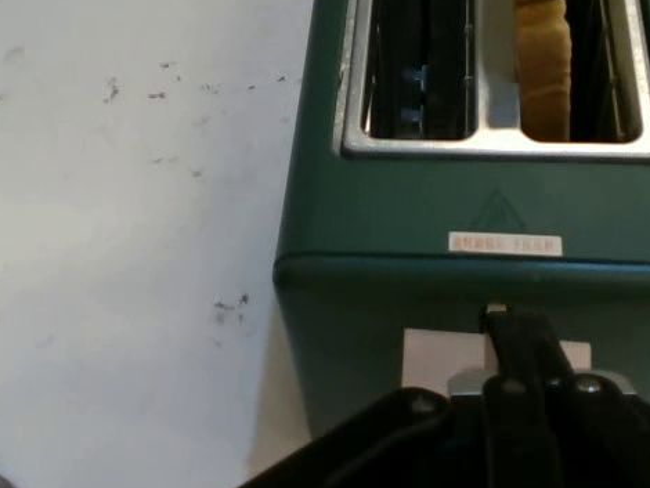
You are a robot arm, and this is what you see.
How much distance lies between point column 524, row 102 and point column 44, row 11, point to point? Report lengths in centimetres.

Approximately 37.8 cm.

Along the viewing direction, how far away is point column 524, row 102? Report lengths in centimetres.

Maybe 26.0 cm.

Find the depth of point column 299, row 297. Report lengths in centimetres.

The camera is 23.9 cm from point column 299, row 297.

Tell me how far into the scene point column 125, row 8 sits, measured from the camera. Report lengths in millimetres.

Its depth is about 531 mm.

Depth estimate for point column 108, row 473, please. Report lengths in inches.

Its depth is about 14.5 in.

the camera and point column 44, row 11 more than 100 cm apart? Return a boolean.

false

